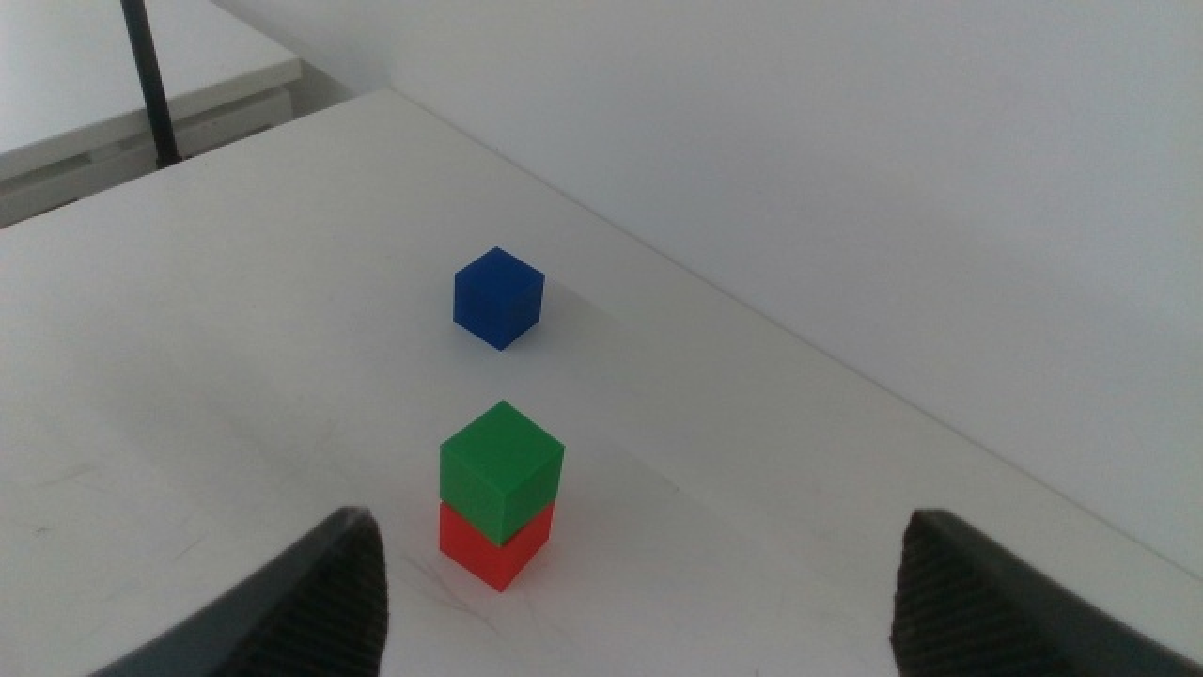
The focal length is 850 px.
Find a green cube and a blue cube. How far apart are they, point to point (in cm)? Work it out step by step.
Green cube: at (502, 457), depth: about 46.7 cm
Blue cube: at (499, 283), depth: about 64.3 cm
Offset in the image plane: about 11.0 cm
Depth offset = 64.3 - 46.7 = 17.6 cm
Total distance = sqrt(offset in the image plane^2 + depth offset^2) = sqrt(11.0^2 + 17.6^2) = 20.8 cm
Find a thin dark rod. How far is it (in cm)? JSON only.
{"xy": [164, 132], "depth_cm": 78.2}
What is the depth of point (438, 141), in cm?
84.6
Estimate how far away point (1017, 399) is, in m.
0.627
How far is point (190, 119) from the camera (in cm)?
84.3
